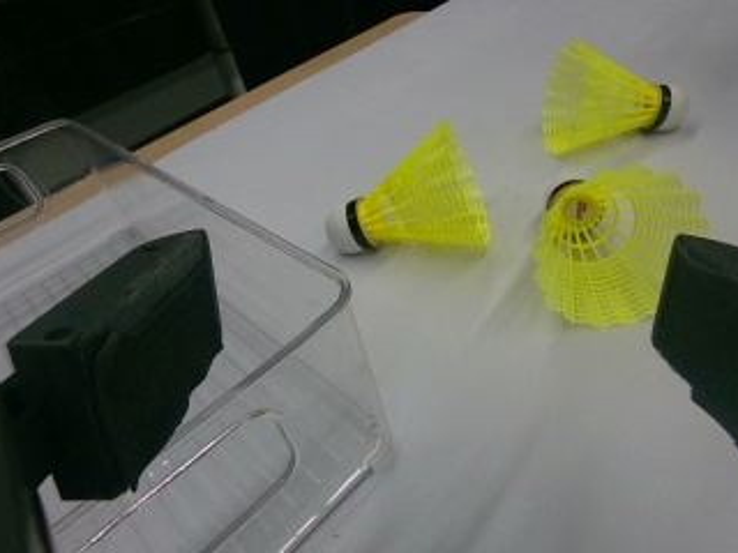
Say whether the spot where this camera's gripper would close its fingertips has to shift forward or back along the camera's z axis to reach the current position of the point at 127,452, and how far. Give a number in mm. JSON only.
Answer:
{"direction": "back", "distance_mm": 42}

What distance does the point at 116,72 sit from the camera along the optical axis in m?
1.635

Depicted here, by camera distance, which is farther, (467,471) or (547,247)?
(547,247)

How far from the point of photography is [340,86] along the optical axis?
0.472 meters

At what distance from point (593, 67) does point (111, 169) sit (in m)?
0.269

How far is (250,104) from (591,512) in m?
0.509

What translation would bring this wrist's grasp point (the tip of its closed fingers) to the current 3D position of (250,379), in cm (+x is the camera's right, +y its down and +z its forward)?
(-4.4, 2.1, 0.2)

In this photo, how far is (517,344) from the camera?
0.202 meters

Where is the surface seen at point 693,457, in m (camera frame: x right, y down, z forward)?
(0.104, 0.058, 0.153)

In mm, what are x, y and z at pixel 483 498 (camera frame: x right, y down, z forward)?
(37, 72, 159)

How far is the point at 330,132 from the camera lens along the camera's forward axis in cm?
39.7

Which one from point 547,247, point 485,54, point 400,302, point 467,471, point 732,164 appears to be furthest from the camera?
point 485,54

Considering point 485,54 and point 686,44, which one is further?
point 485,54

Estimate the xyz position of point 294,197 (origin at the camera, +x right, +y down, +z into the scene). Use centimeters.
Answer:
(-4.8, -5.2, 33.1)

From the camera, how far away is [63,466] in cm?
6.7

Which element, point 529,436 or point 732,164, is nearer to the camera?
point 529,436

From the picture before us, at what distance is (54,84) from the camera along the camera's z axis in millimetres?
1519

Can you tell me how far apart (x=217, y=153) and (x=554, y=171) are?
26.1cm

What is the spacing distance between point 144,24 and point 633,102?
176.2cm

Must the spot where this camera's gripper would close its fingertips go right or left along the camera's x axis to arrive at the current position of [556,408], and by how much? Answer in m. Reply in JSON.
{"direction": "right", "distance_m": 0.050}

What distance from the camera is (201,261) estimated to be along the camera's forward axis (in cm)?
8.7

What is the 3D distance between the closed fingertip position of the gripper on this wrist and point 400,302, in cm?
12.6

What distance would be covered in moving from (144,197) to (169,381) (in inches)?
7.68

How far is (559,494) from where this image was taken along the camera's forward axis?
0.154 metres

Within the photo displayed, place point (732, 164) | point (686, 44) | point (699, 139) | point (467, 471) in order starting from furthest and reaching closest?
point (686, 44), point (699, 139), point (732, 164), point (467, 471)

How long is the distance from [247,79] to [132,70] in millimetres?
372

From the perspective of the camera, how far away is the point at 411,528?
158 mm
